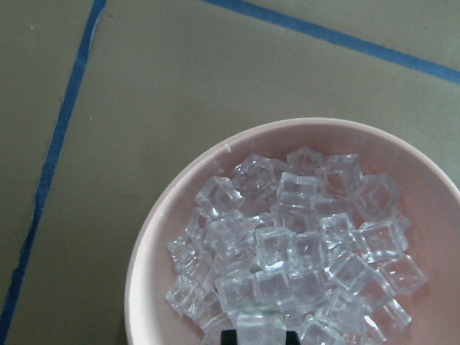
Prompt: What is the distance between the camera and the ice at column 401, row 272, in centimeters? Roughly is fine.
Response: Approximately 23 cm.

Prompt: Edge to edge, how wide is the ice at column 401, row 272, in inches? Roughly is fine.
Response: Somewhere near 1 in.

